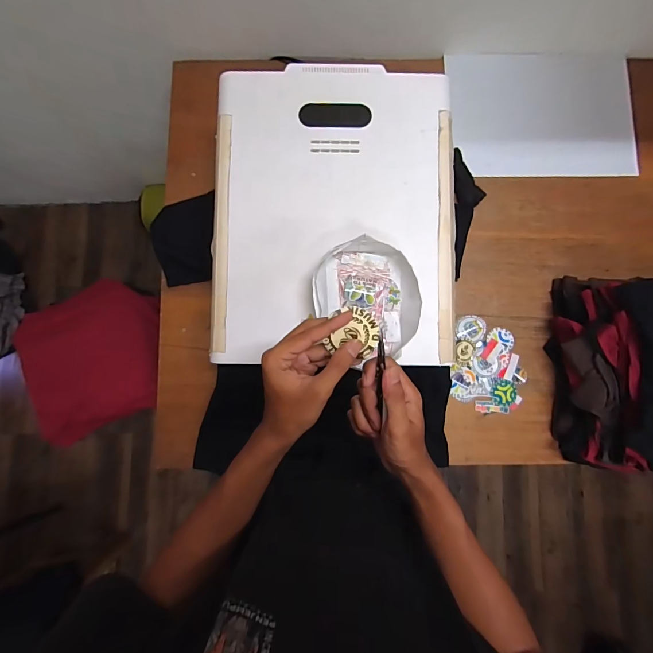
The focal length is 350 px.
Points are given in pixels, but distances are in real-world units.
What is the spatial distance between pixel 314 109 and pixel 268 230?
225 mm

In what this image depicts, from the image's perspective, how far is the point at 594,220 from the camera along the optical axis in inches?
29.65

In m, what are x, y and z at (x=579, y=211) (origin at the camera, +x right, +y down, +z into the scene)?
(0.553, -0.251, 0.758)

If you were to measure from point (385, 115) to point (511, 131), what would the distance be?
0.437m

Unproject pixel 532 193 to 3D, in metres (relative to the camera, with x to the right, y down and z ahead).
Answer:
(0.452, -0.292, 0.761)

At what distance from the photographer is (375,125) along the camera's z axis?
593mm

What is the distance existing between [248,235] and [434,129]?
0.363 meters

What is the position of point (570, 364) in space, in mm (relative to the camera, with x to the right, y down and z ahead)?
(465, 73, 664)

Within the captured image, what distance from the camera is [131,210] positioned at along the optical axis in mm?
1609

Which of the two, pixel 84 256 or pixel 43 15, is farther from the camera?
pixel 84 256

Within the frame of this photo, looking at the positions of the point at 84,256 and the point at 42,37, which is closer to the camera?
the point at 42,37

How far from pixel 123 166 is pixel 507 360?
174.3 centimetres

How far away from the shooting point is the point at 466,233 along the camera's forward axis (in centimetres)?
74.8

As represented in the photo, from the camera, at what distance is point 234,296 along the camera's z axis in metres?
0.566

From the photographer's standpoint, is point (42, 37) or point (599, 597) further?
point (599, 597)

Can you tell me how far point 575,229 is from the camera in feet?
2.452

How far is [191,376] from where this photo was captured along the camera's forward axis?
2.348ft

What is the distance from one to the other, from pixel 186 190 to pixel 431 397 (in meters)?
0.681

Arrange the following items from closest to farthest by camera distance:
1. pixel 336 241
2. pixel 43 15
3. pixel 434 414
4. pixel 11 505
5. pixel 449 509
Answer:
pixel 449 509 → pixel 336 241 → pixel 434 414 → pixel 43 15 → pixel 11 505

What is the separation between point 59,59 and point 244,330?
1.509 metres

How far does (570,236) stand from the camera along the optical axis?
2.419ft

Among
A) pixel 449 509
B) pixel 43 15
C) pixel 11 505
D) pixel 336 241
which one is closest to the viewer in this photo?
pixel 449 509

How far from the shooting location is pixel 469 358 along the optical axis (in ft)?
2.359
